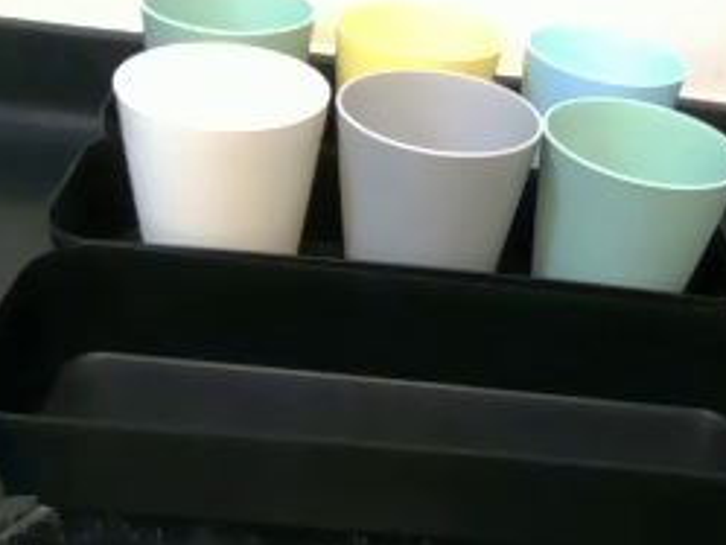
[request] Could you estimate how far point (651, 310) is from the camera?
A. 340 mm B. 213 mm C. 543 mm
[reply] A
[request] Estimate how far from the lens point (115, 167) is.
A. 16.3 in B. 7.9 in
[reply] A
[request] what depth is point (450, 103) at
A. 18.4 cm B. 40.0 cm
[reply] B
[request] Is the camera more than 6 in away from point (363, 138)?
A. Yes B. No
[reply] A
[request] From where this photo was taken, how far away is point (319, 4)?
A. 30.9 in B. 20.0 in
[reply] B
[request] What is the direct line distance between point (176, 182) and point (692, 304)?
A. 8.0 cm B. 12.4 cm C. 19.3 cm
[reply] C
